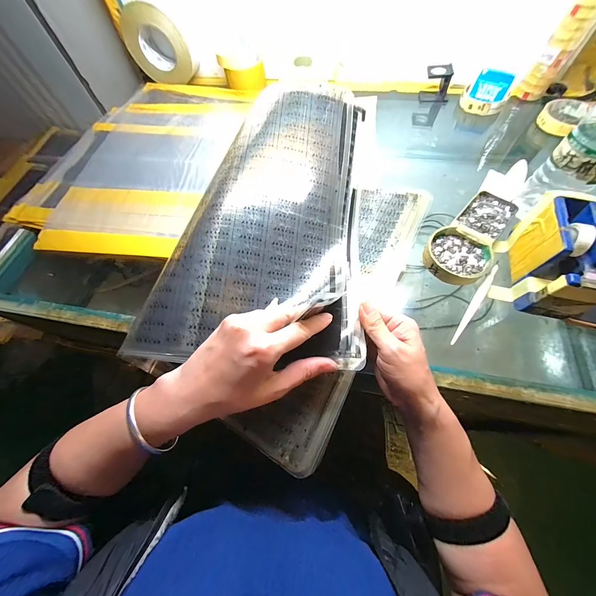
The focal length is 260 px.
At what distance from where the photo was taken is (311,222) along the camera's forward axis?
0.32m

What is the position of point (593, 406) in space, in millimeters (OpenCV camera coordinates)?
(320, 118, 277)

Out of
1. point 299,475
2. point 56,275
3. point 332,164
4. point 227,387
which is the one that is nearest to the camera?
point 227,387

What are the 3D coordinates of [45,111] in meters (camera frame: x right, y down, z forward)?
(-0.894, -0.659, 0.906)

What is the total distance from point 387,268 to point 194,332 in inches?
9.26

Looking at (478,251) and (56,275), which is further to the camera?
(56,275)

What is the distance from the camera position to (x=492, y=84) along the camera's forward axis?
48.6 centimetres

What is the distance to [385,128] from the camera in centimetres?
68.5

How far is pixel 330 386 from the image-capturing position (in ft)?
0.83

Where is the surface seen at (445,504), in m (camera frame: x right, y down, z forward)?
(0.142, 0.200, 0.247)

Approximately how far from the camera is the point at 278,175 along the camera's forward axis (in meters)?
0.32

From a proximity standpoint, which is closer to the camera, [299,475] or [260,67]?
[299,475]

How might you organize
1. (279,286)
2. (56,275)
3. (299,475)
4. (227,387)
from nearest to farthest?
(227,387) → (299,475) → (279,286) → (56,275)

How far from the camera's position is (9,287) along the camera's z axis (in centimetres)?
42.4

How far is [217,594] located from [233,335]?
16.4cm

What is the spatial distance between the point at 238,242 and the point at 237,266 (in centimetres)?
2.8

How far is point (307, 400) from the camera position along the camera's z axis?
25.3 centimetres

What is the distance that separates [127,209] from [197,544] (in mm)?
465

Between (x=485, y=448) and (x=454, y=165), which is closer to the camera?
(x=454, y=165)

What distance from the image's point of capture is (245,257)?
0.29 meters

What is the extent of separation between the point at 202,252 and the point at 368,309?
18.9cm

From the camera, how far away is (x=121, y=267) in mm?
590

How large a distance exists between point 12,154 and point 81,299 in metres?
0.85
